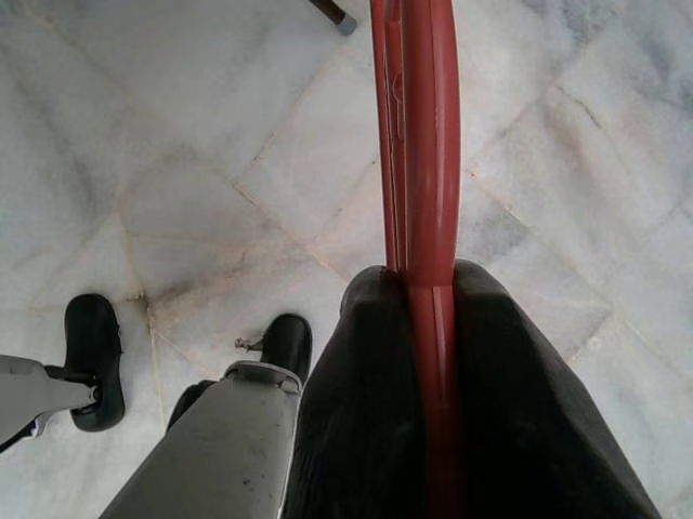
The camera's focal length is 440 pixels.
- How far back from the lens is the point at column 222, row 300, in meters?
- 0.633 m
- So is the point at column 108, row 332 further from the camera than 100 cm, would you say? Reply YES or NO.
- NO
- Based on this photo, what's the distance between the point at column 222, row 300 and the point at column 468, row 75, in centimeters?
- 49.6 cm
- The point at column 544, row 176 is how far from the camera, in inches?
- 26.1 in
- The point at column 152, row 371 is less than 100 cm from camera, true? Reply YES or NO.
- YES
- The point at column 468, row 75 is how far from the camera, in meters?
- 0.655 m
